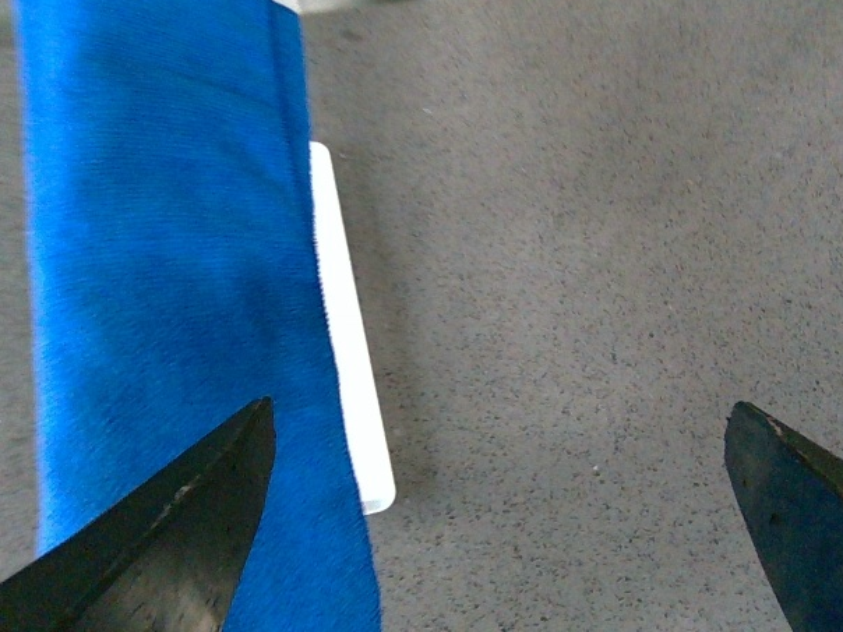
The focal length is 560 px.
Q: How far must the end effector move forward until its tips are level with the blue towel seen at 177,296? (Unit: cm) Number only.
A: 9.3
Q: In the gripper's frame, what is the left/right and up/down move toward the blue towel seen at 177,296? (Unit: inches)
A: left 4.1, then down 1.0
